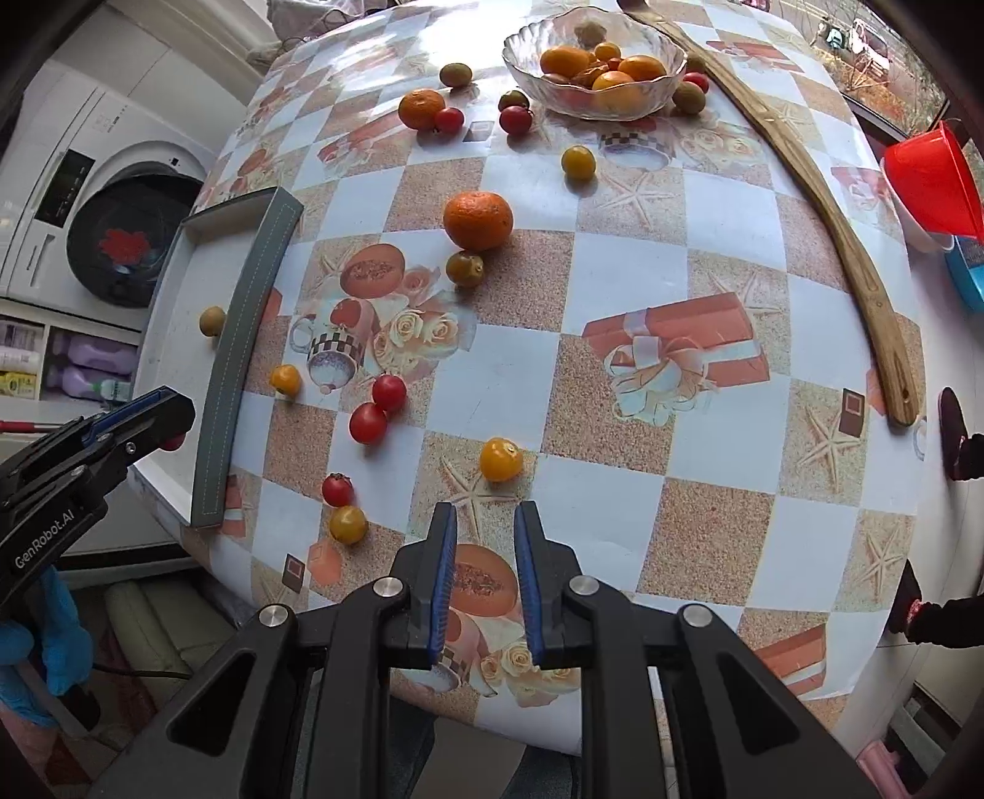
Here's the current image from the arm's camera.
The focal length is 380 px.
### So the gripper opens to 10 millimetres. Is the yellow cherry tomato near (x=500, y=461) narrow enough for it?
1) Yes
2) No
2

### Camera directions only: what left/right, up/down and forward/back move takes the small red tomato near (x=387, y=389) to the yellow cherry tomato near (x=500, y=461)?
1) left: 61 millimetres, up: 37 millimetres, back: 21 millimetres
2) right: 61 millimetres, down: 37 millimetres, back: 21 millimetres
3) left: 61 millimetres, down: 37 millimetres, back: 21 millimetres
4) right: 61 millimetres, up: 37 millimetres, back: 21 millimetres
2

